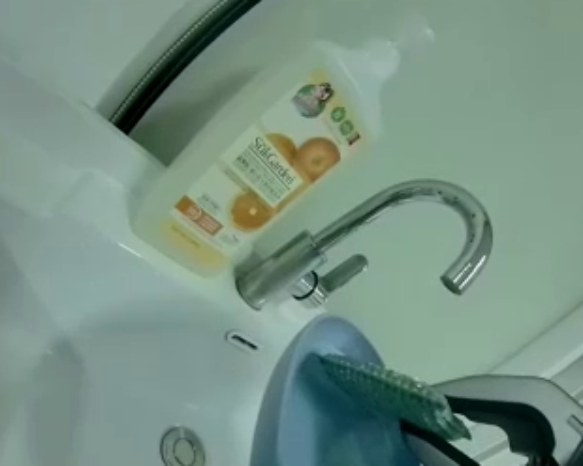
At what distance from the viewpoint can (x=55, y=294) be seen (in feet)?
0.628

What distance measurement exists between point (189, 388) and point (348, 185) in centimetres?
40.6

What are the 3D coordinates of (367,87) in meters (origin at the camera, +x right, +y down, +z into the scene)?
(0.061, -0.118, 0.234)

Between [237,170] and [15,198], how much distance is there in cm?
16.7

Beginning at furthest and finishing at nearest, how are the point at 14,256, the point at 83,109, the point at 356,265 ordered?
1. the point at 356,265
2. the point at 83,109
3. the point at 14,256

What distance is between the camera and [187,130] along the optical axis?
0.382 m

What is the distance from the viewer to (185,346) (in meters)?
0.269

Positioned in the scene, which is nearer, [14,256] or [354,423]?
[354,423]

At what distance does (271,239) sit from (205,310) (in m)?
0.233

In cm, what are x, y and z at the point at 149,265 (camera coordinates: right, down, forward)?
(-12.0, 2.3, 22.6)

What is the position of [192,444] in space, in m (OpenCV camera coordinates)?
(-0.115, 0.243, 0.256)

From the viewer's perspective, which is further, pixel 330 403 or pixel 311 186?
pixel 311 186

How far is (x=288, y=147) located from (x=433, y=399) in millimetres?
197

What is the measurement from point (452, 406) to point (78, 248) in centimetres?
29.3

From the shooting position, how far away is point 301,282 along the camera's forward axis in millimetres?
347

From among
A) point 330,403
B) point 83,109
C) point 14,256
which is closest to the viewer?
point 330,403

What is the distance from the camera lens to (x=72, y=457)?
146mm

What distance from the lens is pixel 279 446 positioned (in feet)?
0.266

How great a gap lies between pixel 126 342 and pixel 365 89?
310mm

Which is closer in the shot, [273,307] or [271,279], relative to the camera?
[271,279]

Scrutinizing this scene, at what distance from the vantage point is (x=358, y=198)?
20.46 inches

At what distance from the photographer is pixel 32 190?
6.89 inches

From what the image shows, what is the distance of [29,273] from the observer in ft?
0.576
